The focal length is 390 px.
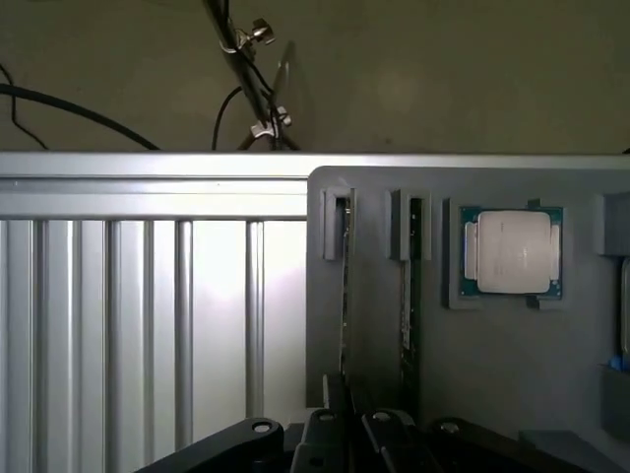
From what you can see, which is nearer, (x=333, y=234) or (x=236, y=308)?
(x=333, y=234)

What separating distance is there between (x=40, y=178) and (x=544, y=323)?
0.290 meters

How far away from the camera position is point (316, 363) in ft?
0.681

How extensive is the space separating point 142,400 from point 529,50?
1.306 m

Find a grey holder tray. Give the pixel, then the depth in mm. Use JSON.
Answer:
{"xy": [492, 373], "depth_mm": 209}

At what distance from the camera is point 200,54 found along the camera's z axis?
3.544 ft

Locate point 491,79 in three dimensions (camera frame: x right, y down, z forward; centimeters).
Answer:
(50.8, -46.2, 109.9)

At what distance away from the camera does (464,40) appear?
1.099m

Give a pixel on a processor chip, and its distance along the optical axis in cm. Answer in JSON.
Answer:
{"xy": [512, 251], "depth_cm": 19.6}

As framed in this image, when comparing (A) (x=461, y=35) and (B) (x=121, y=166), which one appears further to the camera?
(A) (x=461, y=35)

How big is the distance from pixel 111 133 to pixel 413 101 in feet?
2.805

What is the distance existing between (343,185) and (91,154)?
14.1 cm

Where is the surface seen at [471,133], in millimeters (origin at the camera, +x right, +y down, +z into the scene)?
(445, -305, 1095)

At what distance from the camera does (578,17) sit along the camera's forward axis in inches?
43.63

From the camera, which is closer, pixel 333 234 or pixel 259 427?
pixel 259 427

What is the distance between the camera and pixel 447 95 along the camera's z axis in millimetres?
1095

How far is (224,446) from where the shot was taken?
0.090 m

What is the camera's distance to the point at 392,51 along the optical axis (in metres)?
1.094

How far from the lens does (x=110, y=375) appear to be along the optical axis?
215 mm
